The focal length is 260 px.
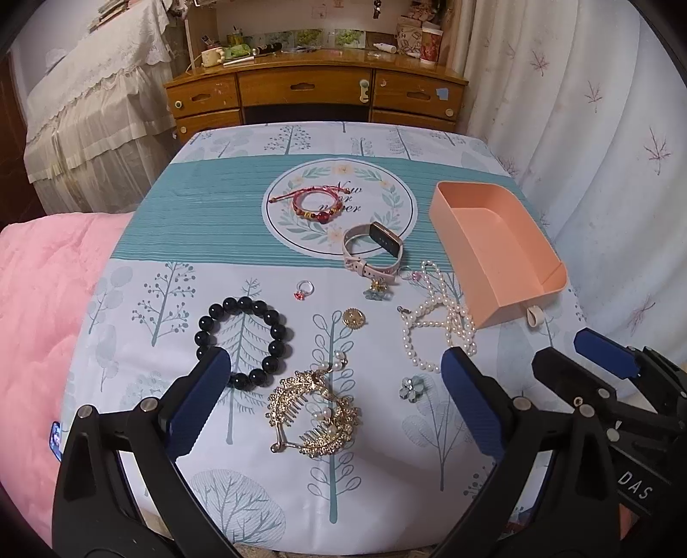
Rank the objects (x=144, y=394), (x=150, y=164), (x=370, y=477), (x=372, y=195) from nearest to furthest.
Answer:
(x=370, y=477) < (x=144, y=394) < (x=372, y=195) < (x=150, y=164)

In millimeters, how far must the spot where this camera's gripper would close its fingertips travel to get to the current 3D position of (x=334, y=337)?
108

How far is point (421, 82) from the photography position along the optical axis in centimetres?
73.0

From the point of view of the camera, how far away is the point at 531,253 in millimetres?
281

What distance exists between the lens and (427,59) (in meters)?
0.802

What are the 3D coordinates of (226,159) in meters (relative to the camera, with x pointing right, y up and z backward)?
(-0.194, 0.197, -0.411)

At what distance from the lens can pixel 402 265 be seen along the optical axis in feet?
0.929

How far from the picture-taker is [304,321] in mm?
243

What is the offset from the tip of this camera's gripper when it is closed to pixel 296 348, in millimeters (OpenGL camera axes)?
(-35, -35, -97)

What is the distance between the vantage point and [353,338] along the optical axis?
0.768ft

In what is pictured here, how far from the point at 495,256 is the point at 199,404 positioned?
0.337 meters

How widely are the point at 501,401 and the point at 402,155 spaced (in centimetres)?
43.3

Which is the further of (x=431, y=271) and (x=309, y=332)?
(x=431, y=271)

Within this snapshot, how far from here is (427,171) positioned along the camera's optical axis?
39.5cm

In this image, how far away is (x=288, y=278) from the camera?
0.887 ft

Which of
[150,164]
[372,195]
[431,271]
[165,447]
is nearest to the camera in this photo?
[165,447]

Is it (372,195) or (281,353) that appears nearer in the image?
(281,353)

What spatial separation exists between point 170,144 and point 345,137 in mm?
1012

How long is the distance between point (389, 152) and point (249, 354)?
15.31 inches

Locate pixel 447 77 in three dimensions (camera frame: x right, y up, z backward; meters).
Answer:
(0.397, 0.690, -0.701)

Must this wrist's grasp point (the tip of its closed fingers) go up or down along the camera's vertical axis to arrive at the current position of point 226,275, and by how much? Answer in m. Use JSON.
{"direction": "up", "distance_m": 0.029}

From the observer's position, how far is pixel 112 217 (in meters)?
0.527

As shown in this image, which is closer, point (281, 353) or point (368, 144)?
point (281, 353)

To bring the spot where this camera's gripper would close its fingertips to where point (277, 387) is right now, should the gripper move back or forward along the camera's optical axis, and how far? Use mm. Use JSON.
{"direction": "forward", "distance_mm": 72}

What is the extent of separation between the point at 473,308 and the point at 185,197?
41.8cm

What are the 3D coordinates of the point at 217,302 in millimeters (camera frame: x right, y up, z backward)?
(-123, -33, -251)

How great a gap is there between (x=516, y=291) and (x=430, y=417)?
18.3 cm
